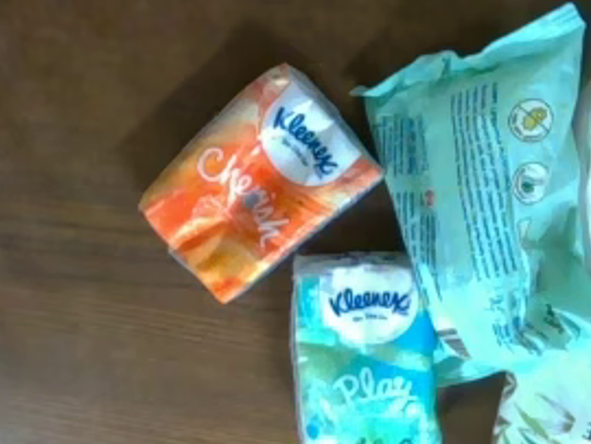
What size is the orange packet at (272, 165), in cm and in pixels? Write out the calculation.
Physical size ≈ 7.6 cm
Endpoints: (171, 248), (336, 115)
Size in the image = √((336 - 171)² + (248 - 115)²) = 212 px
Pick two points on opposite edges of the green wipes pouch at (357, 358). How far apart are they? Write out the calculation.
Physical size ≈ 5.0 cm
Endpoints: (295, 361), (433, 355)
Size in the image = √((433 - 295)² + (361 - 355)²) = 138 px
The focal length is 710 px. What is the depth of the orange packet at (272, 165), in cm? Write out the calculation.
Distance from the camera = focal length · physical size / size in the image = 710 · 7.6 / 212 = 25.5 cm
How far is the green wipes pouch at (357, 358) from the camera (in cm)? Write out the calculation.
Distance from the camera = focal length · physical size / size in the image = 710 · 5.0 / 138 = 25.7 cm
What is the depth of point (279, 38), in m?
0.266
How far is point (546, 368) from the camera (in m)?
0.242
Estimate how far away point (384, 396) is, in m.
0.255
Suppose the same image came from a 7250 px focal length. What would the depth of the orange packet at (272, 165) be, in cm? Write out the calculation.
Distance from the camera = focal length · physical size / size in the image = 7250 · 7.6 / 212 = 259.9 cm
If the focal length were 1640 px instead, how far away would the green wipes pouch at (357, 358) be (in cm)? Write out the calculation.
Distance from the camera = focal length · physical size / size in the image = 1640 · 5.0 / 138 = 59.4 cm
